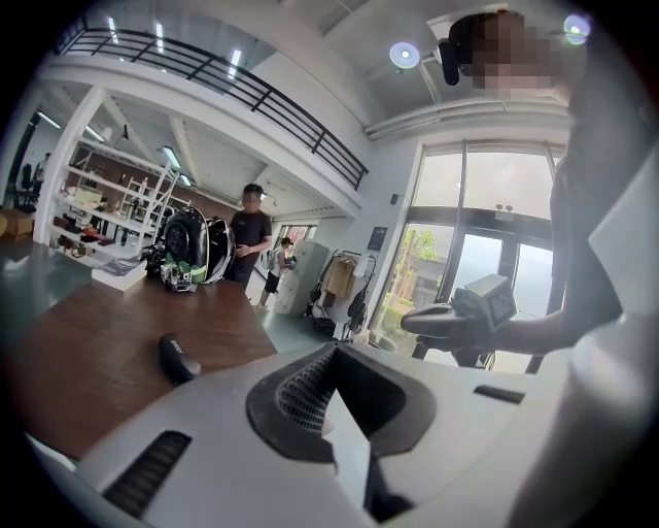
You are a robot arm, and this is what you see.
Input: Distance of the surface at (362, 282) from the lens, in m? Format: JSON
Output: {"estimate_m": 2.6}
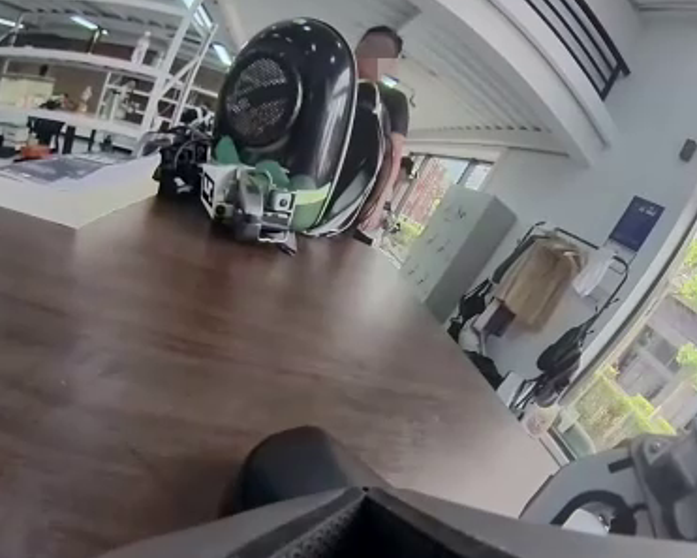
Input: Distance of the surface at (329, 337) from the lens, in m? Format: JSON
Output: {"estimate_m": 0.3}
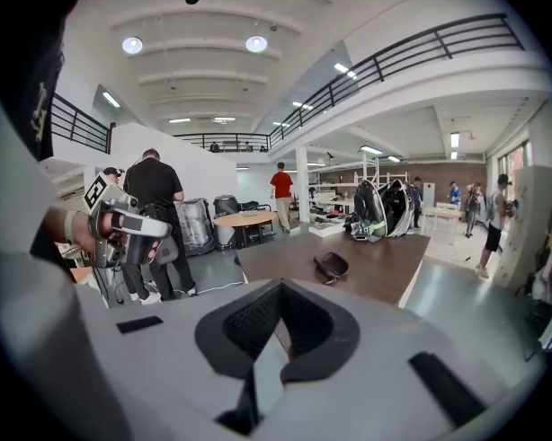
Input: Distance of the surface at (197, 179) from the lens, in m? Format: JSON
Output: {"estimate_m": 3.3}
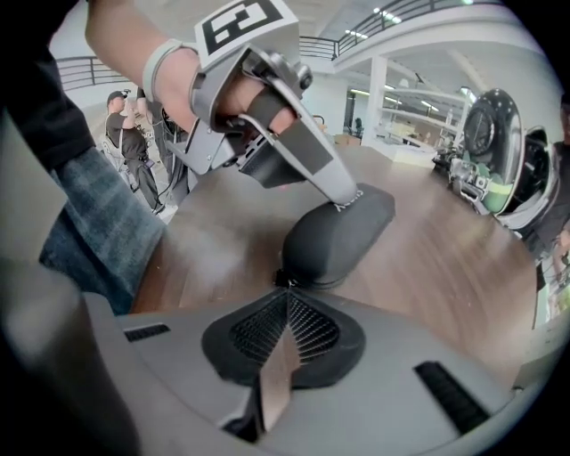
Input: Distance of the case near (343, 230) from the lens, in m? Format: JSON
Output: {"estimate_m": 0.1}
